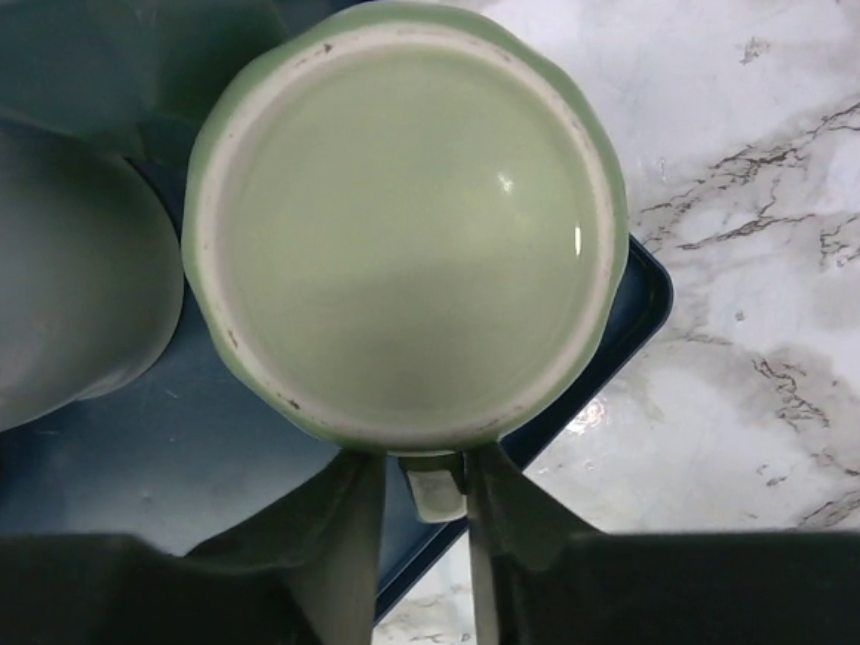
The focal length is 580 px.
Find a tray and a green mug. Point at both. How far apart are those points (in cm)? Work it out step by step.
Tray: pixel (172, 458), depth ≈ 19.7 cm
Green mug: pixel (407, 237), depth ≈ 10.5 cm
Gap in the image plane ≈ 10.3 cm
Depth gap = 19.7 - 10.5 = 9.2 cm
Distance = √(gap in the image plane² + depth gap²) = √(10.3² + 9.2²) = 13.8 cm
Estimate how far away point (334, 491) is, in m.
0.097
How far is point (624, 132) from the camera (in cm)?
18.4
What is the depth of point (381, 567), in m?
0.213
